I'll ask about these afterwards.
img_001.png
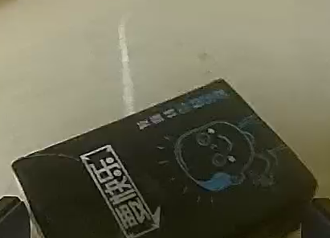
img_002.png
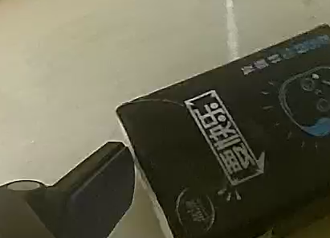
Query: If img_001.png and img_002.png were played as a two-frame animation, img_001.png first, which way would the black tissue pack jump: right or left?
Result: Right.
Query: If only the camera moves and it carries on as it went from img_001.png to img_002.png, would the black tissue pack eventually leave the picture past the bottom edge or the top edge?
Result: The top edge.
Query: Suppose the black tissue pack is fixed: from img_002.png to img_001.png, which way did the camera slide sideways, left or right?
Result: Right.
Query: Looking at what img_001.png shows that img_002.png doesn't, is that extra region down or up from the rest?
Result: Up.
